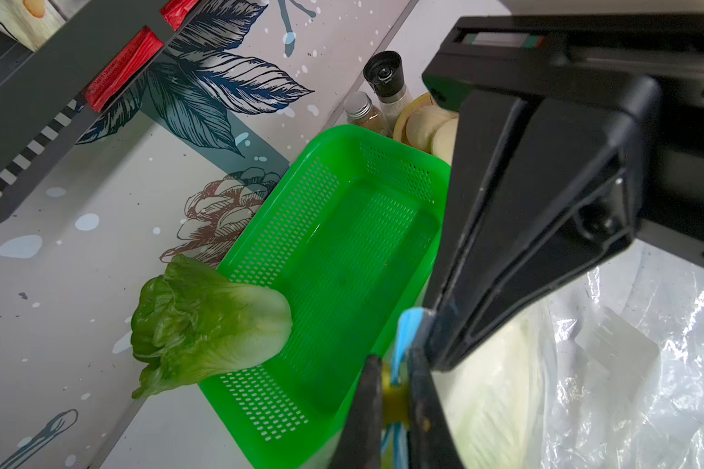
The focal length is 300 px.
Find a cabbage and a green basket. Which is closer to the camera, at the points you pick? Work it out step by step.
Cabbage: at (211, 325), depth ≈ 33.6 cm
Green basket: at (337, 243), depth ≈ 49.9 cm
Comparison: 33.6 < 49.9
Answer: cabbage
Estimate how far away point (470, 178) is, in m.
0.089
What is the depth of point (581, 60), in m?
0.082
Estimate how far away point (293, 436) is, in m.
0.347
